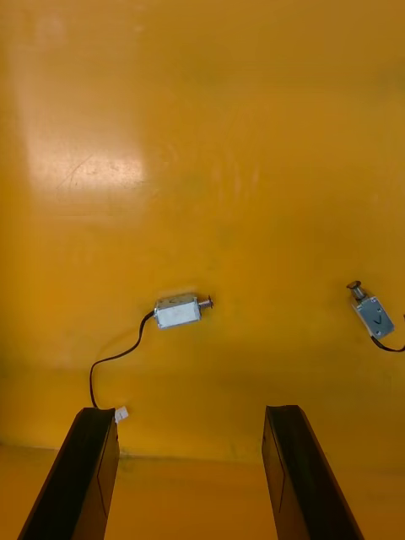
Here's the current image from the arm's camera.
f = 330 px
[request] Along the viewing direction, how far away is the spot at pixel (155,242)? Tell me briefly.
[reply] The depth is 159 millimetres.
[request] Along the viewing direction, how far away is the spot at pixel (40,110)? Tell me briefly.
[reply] The depth is 147 millimetres.
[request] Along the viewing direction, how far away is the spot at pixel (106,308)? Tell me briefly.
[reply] The depth is 167 millimetres.
